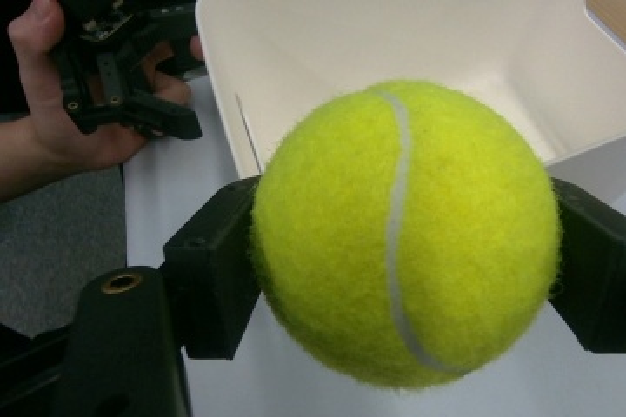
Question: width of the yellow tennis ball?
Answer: Side to side, the width of the yellow tennis ball is about 6.2 centimeters.

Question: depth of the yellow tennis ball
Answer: The estimated depth of the yellow tennis ball from the camera is 6.5 centimeters.

